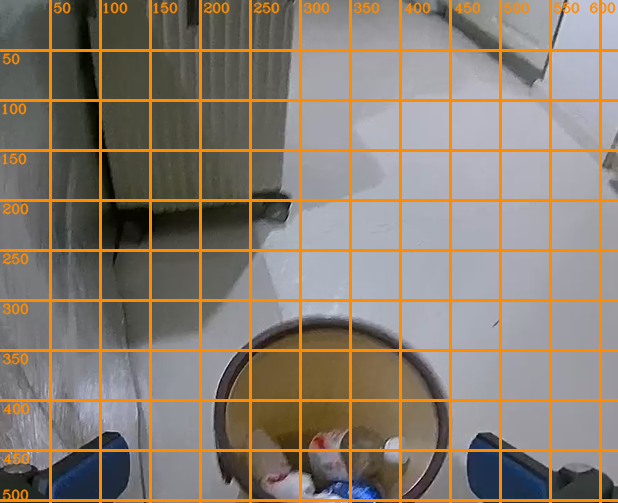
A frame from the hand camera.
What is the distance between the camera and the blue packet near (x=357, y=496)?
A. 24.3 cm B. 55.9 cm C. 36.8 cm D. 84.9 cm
B
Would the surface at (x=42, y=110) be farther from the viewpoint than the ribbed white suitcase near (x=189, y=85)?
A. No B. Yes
A
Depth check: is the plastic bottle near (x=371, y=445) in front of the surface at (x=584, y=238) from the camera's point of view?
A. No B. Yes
B
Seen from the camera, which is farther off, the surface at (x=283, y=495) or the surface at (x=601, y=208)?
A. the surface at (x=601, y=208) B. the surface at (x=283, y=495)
A
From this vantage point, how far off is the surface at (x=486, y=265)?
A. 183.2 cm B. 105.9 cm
B
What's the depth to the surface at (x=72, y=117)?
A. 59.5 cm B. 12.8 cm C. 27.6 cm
A
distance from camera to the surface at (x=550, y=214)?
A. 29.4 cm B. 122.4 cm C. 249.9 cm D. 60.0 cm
B
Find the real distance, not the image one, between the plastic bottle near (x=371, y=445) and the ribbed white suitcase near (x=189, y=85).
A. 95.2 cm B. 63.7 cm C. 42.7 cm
B
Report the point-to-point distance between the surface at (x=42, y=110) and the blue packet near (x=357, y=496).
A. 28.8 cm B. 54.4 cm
B
